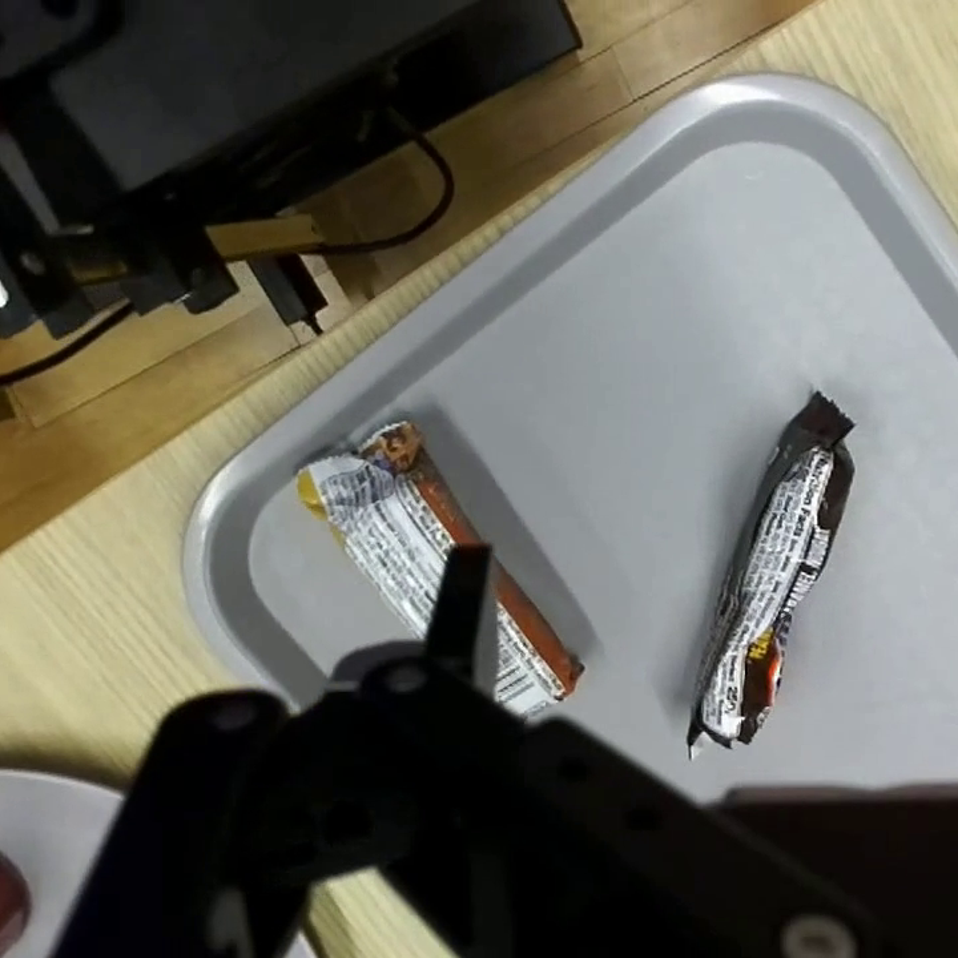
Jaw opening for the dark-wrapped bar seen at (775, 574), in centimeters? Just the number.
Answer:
2.8
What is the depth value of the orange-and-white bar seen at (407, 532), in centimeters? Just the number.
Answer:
34.1
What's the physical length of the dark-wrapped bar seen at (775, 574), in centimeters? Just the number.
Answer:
13.0
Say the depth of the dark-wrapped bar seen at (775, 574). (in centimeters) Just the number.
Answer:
34.4
